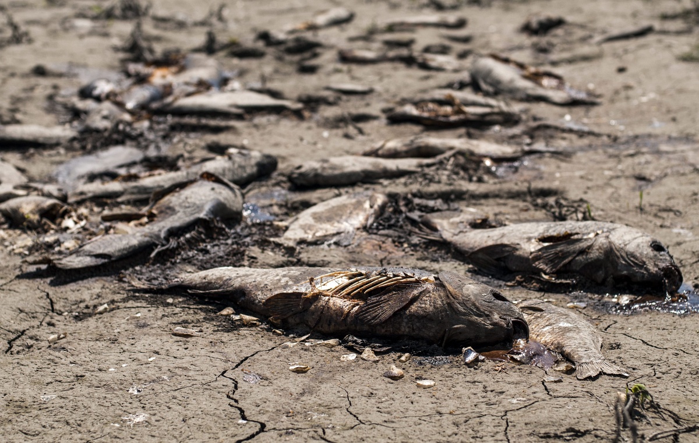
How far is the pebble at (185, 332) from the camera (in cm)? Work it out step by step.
Edges: (172, 330), (199, 334)
Physical size ≈ 17.6 cm
Apparent size = √((199 − 172)² + (334 − 330)²) = 27 px
Focal length ≈ 610 px
Depth = focal length × physical size ÷ apparent size = 610 × 17.6 ÷ 27 = 397.6 cm
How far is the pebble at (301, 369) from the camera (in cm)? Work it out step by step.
Edges: (289, 368), (310, 368)
Physical size ≈ 12.0 cm
Apparent size = 310 − 289 = 21 px
Depth = focal length × physical size ÷ apparent size = 610 × 12.0 ÷ 21 = 348.6 cm
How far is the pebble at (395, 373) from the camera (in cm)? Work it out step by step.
Edges: (387, 369), (402, 378)
Physical size ≈ 9.3 cm
Apparent size = √((402 − 387)² + (378 − 369)²) = 17 px
Depth = focal length × physical size ÷ apparent size = 610 × 9.3 ÷ 17 = 333.7 cm
